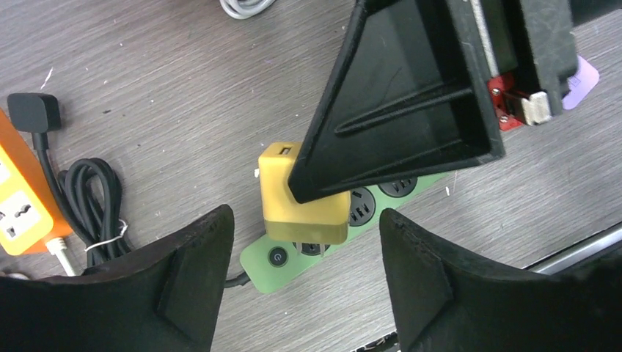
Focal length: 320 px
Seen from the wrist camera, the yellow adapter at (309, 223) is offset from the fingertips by 0.2 cm right.
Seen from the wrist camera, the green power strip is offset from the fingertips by 3.2 cm left.
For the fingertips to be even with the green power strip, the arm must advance 3.8 cm.
